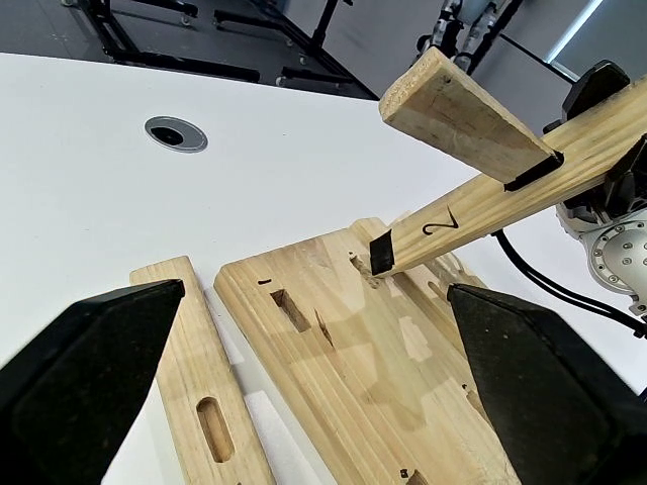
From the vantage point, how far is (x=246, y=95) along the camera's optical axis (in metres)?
0.437

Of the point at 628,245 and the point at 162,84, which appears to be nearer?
the point at 628,245

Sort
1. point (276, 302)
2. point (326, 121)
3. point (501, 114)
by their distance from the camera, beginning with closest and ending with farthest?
point (501, 114)
point (276, 302)
point (326, 121)

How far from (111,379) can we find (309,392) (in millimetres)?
134

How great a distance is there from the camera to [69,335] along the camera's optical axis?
0.185 ft

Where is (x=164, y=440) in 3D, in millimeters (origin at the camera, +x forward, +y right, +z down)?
(162, -84, 92)

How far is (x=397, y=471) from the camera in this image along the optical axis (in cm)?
17.7

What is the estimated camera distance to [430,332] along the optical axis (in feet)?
0.854

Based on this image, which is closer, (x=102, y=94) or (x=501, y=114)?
(x=501, y=114)

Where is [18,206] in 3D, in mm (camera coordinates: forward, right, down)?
(207, -207, -40)

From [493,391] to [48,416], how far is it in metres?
0.090

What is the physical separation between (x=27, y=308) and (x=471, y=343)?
0.228 meters

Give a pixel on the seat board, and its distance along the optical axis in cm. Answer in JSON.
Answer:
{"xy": [334, 344], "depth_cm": 21.1}

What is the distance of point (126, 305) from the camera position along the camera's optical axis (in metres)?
0.070

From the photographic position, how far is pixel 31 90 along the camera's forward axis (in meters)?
0.275

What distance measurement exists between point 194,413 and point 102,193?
0.622 ft

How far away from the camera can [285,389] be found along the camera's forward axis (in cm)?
19.1

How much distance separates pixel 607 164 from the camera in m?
0.160
